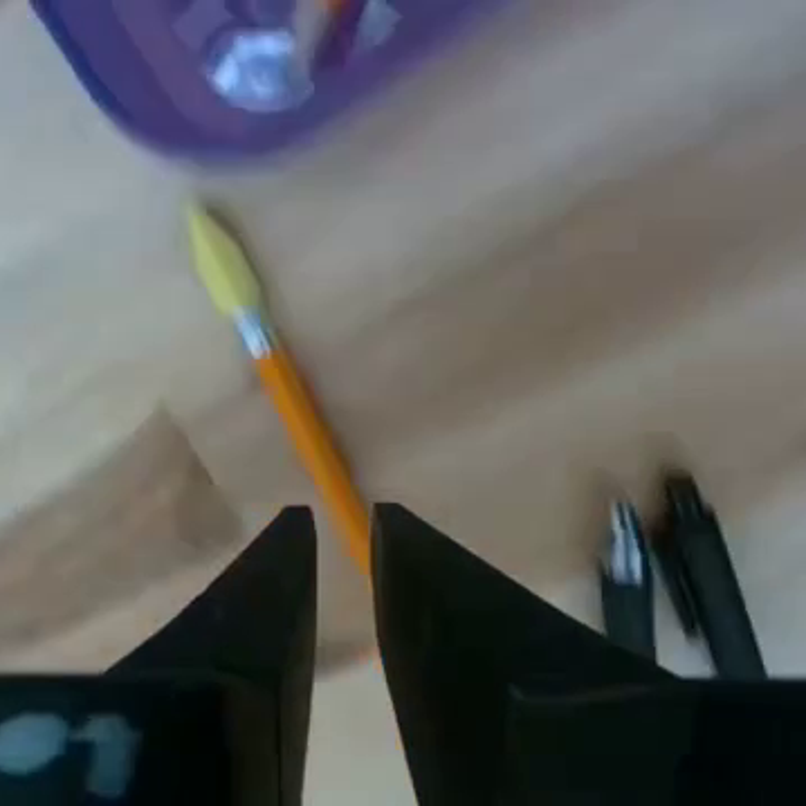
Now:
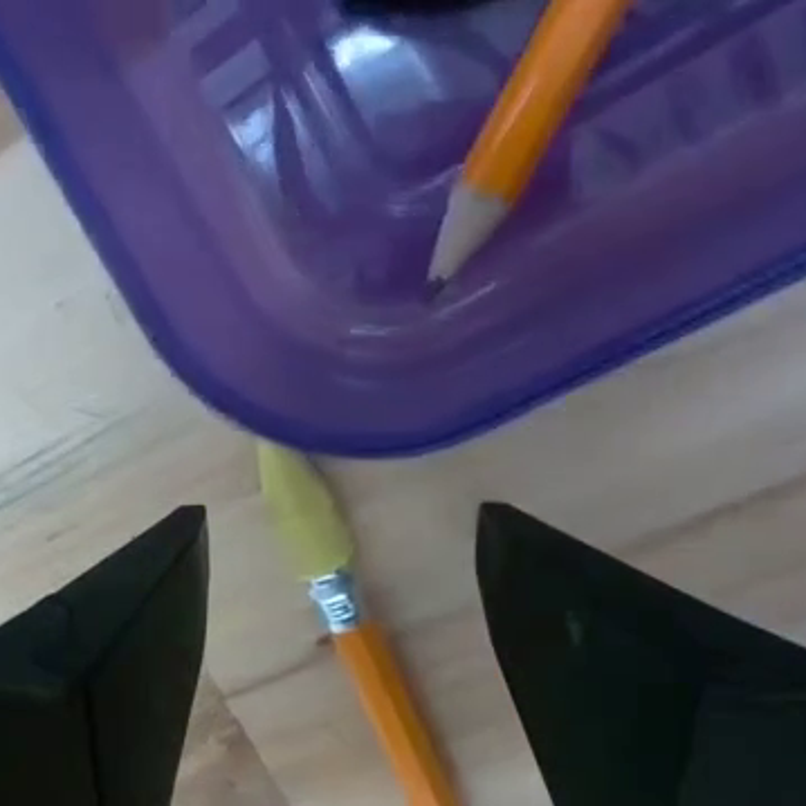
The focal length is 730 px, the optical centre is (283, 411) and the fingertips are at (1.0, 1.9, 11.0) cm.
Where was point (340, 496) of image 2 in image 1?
[250, 252]
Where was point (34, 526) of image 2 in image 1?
[40, 305]
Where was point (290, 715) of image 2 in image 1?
[234, 439]
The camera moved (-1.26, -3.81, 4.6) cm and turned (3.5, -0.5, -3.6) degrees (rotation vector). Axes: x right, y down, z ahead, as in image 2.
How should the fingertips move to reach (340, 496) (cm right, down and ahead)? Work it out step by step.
Same point in image 1: (250, 252)
Lens distortion: small
With the camera's turn undone = (250, 252) rotated by (-3.5, 0.5, 3.6) degrees = (265, 297)
Shift in y = 297 - 496 = -199 px
Pixels from centre = 297 - 411 = -114 px
Depth = (focal length * move down - pixels from centre * move ahead) / shift = (730 * (-3.81) - (-114) * 4.6) / (-199) = (-2781.3 - (-524.4)) / (-199) = -2256.9 / (-199) = 11.3 cm
Right of the camera = (x - centre x) * depth / focal length = (340 - 283) * 11.3 / 730 = 0.9 cm
Down from the camera = (y - centre y) * depth / focal length = (496 - 411) * 11.3 / 730 = 1.3 cm
Offset = (right, down, depth) - fingertips = (0.9, 1.3, 11.3) - (1.0, 1.9, 11.0) = (-0.1, -0.6, 0.3) cm
If I closed now, would that point be between the fingertips? maybe
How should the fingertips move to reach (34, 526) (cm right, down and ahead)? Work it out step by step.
Same point in image 1: (40, 305)
Lens distortion: small
With the camera's turn undone = (40, 305) rotated by (-3.5, 0.5, 3.6) degrees = (55, 336)
Shift in y = 336 - 526 = -190 px
Pixels from centre = 336 - 411 = -75 px
Depth = (focal length * move down - pixels from centre * move ahead) / shift = (730 * (-3.81) - (-75) * 4.6) / (-190) = (-2781.3 - (-345)) / (-190) = -2436.3 / (-190) = 12.8 cm
Right of the camera = (x - centre x) * depth / focal length = (34 - 283) * 12.8 / 730 = -4.4 cm
Down from the camera = (y - centre y) * depth / focal length = (526 - 411) * 12.8 / 730 = 2.0 cm
Offset = (right, down, depth) - fingertips = (-4.4, 2.0, 12.8) - (1.0, 1.9, 11.0) = (-5.4, 0.1, 1.8) cm
If I closed now, would that point be between the fingertips? no
